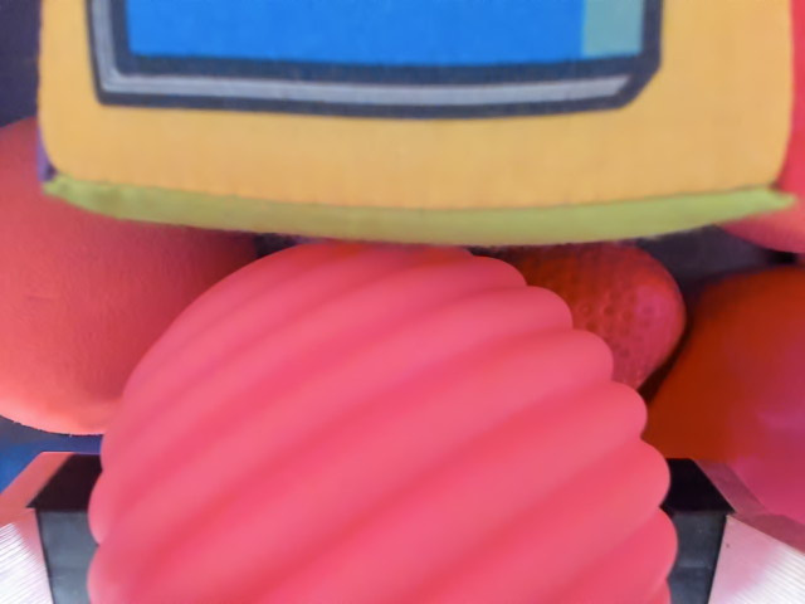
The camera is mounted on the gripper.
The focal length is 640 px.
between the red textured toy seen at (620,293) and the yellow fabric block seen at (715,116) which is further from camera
the red textured toy

